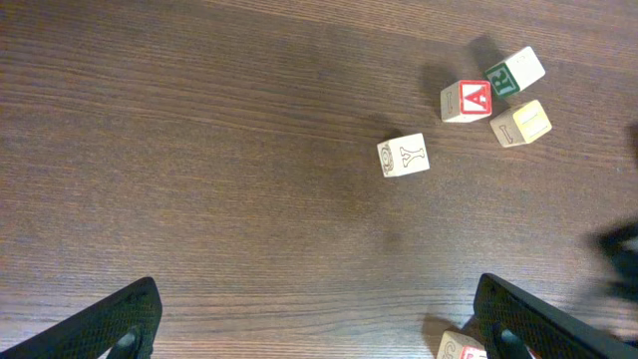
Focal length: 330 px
The true width of the pale block located at (402, 151) is 1.5 in.
The estimated depth of the pale block located at (402, 151) from the camera is 10.3 in.
